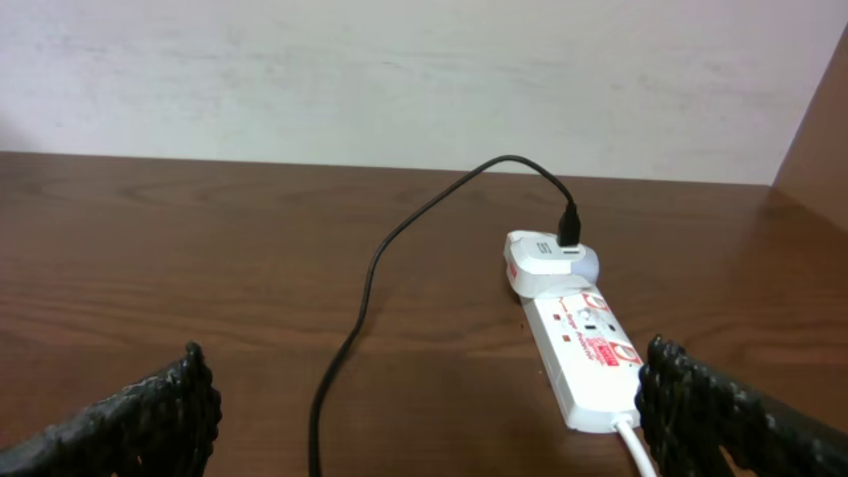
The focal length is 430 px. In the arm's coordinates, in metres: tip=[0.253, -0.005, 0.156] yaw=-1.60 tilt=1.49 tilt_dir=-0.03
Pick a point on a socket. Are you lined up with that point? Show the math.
Socket: at (582, 347)
Spot straight below the gripper: below the image
Gap right in the image ≈ 0.114 m
Gap up in the image ≈ 0.153 m
Image right, in the arm's axes = (cos(yaw), sin(yaw)) = (cos(-1.60), sin(-1.60)) = (-0.029, -1.000)
Image up, in the arm's axes = (-sin(yaw), cos(yaw)) = (1.000, -0.029)
Move = gap right × image right + gap up × image up = 0.114 × (-0.029, -1.000) + 0.153 × (1.000, -0.029) = (0.150, -0.118) m
Goal = tip + move = (0.253, -0.005) + (0.150, -0.118) = (0.403, -0.123) m
Distance to move = √(0.150² + (-0.118)²) = 0.191 m
Lined up (within 0.02 m)? 0.191 ≥ 0.02, so no
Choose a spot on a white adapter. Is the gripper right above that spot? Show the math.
White adapter: at (542, 259)
Spot straight below the gripper: below the image
Gap right in the image ≈ 0.100 m
Gap up in the image ≈ 0.231 m
Image right, in the arm's axes = (cos(yaw), sin(yaw)) = (cos(-1.60), sin(-1.60)) = (-0.029, -1.000)
Image up, in the arm's axes = (-sin(yaw), cos(yaw)) = (1.000, -0.029)
Move = gap right × image right + gap up × image up = 0.100 × (-0.029, -1.000) + 0.231 × (1.000, -0.029) = (0.228, -0.107) m
Goal = tip + move = (0.253, -0.005) + (0.228, -0.107) = (0.481, -0.112) m
Distance to move = √(0.228² + (-0.107)²) = 0.252 m
Lined up (within 0.02 m)? 0.252 ≥ 0.02, so no
